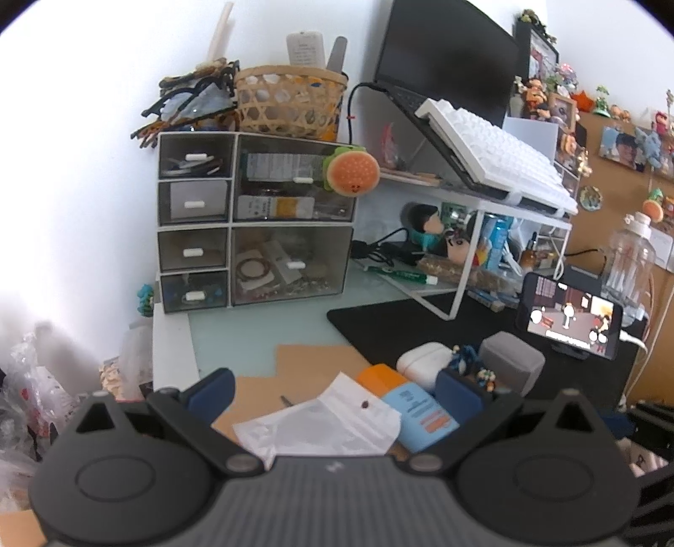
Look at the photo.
Q1. Tell me the distance between the camera and the organizer at [253, 223]. (Unit: centimetres) Digits only.
A1. 29.9

Q2. Tell me the distance between the camera and point [313, 80]. (Unit: centimetres) Digits only.
A2. 23.4

Q3. Tell me the distance between the camera and point [288, 65]. (Unit: centimetres) Digits only.
A3. 21.8

Q4. Tell me the distance between the camera and point [352, 452]. (Unit: centimetres) Digits only.
A4. 16.9

Q5. Tell me the distance between the camera and point [238, 112]. (Unit: centimetres) Digits only.
A5. 27.5

Q6. Tell me the distance between the camera and point [461, 452]. (Unit: centimetres) Digits only.
A6. 6.1

Q7. Give me the range from the camera to point [188, 435]. (Unit: centimetres) Digits only.
A7. 6.6

Q8. How far off is the organizer at [253, 223] from point [288, 65]? (Unit: centimetres) Digits only.
A8. 16.0

